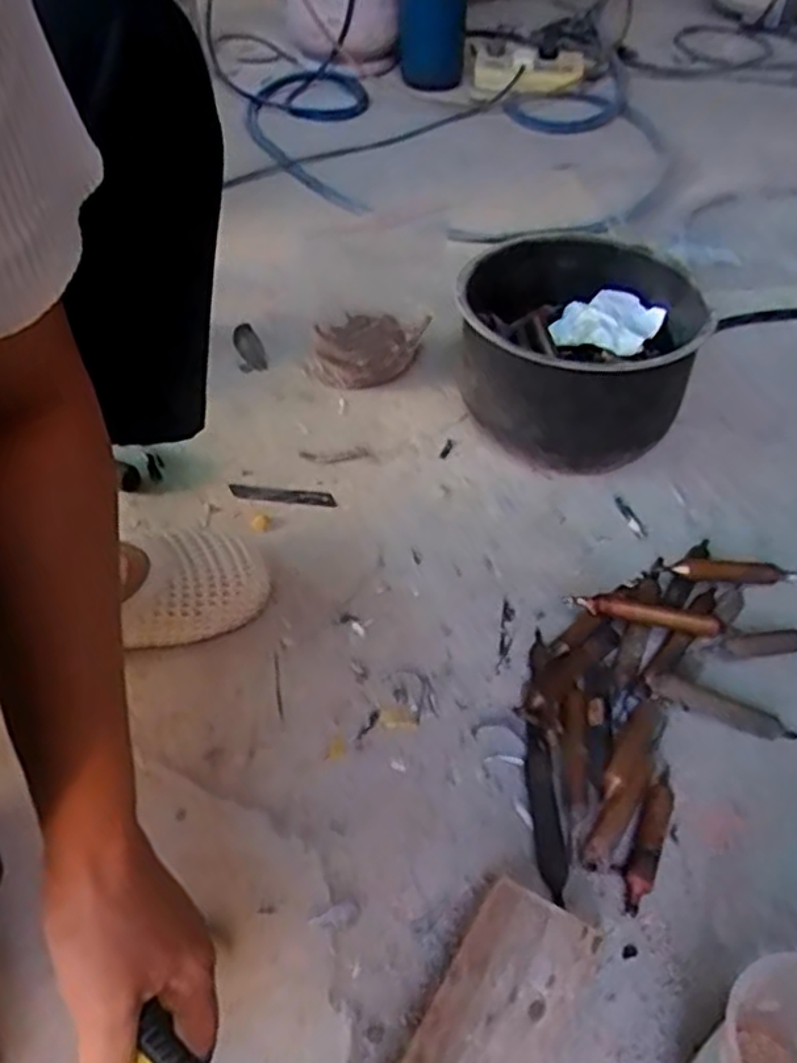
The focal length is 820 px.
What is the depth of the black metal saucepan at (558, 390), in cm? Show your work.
Edge pixels: (461, 324), (714, 324)
Actual size ≈ 24.7 cm
Size in the image = 714 - 461 = 253 px
Depth = focal length × actual size / size in the image = 820 × 24.7 / 253 = 80.1 cm
